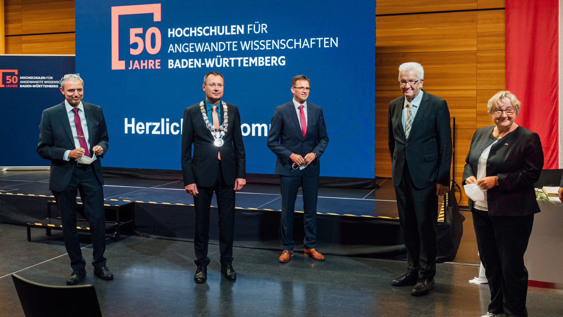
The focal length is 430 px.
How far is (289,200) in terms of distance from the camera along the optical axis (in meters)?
3.56

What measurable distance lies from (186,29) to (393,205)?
153 inches

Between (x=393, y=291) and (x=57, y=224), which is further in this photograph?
(x=57, y=224)

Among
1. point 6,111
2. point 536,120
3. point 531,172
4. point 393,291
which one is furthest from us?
point 6,111

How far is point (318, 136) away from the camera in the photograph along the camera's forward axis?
12.0ft

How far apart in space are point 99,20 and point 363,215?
17.3 ft

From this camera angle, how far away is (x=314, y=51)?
5680 millimetres

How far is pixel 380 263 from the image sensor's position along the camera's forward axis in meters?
3.54

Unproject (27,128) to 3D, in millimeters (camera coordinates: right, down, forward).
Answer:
(-4408, -516, 7391)

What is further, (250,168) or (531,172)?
(250,168)

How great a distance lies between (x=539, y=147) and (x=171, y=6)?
546 centimetres

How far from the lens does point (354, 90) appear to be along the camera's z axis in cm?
556

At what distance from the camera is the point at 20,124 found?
7391 mm

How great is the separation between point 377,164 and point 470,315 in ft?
14.2

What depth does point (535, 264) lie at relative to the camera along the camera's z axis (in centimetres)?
294

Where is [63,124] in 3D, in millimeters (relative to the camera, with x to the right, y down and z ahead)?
(-1543, -243, 3014)

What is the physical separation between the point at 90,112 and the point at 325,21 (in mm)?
3489

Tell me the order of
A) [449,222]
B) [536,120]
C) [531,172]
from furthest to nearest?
[536,120], [449,222], [531,172]

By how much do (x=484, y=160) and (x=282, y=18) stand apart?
4.12 m

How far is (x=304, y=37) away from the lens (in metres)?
5.70

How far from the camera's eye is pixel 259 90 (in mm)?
5918

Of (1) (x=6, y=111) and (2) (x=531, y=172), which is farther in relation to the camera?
(1) (x=6, y=111)

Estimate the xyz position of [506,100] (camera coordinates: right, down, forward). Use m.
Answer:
(1.12, -0.29, 2.12)
